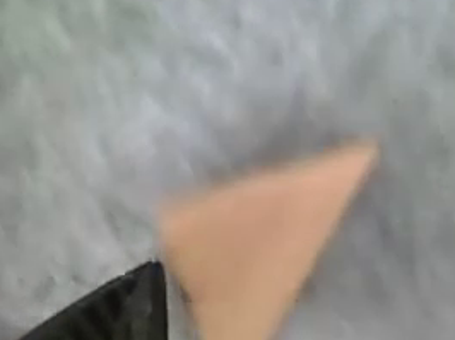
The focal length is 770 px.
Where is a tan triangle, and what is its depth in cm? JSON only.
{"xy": [243, 243], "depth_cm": 12.6}
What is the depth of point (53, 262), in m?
0.129
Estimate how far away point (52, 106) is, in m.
0.123
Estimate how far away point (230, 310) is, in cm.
12.9
